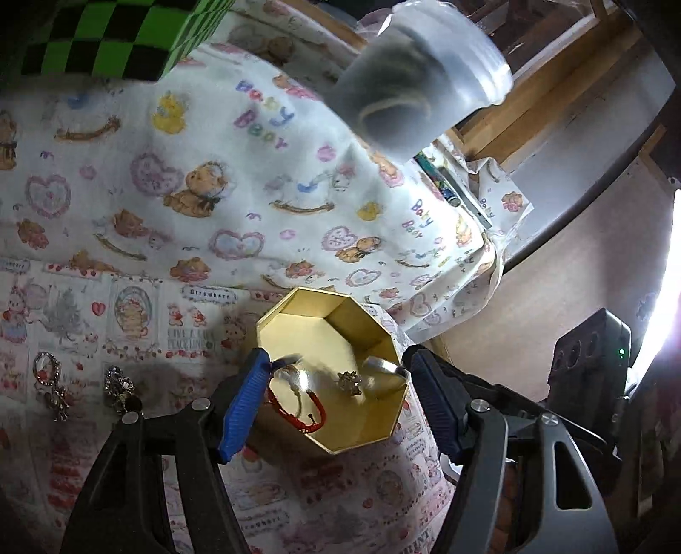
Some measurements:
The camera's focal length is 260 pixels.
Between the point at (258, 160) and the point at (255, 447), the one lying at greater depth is the point at (255, 447).
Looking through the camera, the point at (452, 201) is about 0.210 metres away.
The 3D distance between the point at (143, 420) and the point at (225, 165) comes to 0.112 metres.
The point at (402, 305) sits 0.345 metres from the camera.
